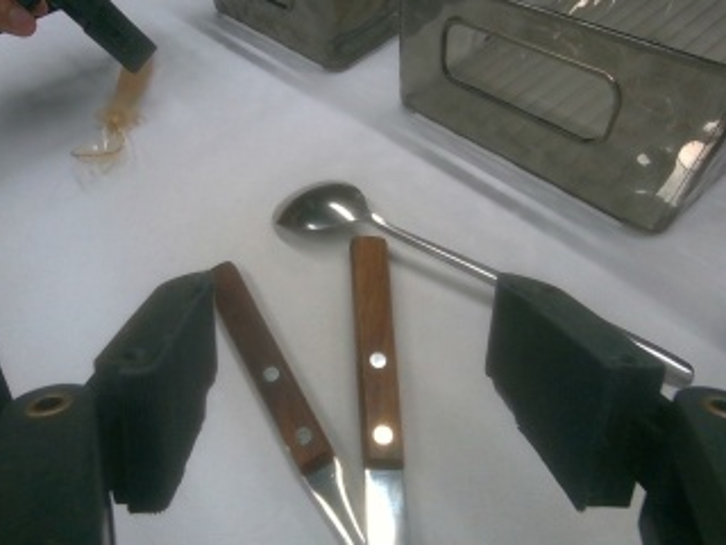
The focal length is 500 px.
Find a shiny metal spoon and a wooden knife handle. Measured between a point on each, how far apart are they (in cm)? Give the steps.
Shiny metal spoon: at (327, 207), depth: about 23.1 cm
Wooden knife handle: at (377, 364), depth: about 17.9 cm
Gap across the image: about 6.6 cm
Depth gap = 23.1 - 17.9 = 5.2 cm
Distance = sqrt(gap across the image^2 + depth gap^2) = sqrt(6.6^2 + 5.2^2) = 8.4 cm
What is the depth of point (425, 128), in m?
0.27
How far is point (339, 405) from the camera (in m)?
0.18
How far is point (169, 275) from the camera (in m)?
0.23
